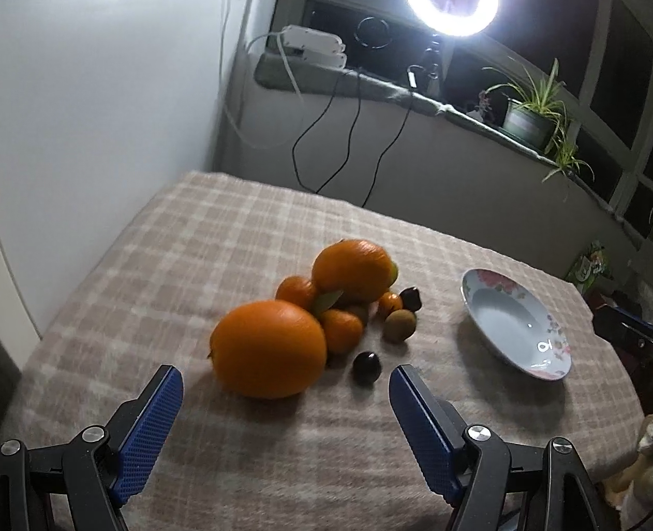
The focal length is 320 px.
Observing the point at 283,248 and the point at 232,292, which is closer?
the point at 232,292

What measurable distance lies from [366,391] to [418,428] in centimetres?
15.0

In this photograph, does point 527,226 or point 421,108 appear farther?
point 527,226

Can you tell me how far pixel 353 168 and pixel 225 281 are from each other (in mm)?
524

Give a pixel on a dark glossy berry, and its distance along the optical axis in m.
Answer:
(366, 367), 0.232 m

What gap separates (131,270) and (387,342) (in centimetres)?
24.6

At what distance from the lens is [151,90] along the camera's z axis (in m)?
0.292

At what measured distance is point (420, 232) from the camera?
489 millimetres

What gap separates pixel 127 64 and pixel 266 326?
0.946 ft

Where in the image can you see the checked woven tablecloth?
(199, 261)

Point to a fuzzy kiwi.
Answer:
[400, 326]

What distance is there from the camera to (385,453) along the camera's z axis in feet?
0.625

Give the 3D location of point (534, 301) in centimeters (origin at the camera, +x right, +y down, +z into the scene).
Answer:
(29.2, 4.5, 37.2)

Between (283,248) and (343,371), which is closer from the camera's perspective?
(343,371)

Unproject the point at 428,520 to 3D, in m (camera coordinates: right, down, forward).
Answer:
(0.075, 0.165, 0.153)

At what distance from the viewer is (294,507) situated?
14.6cm

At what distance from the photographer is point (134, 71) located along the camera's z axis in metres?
0.240

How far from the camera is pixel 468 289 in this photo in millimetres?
344

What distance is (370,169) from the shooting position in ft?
2.376

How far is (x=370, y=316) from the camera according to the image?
30.2 centimetres
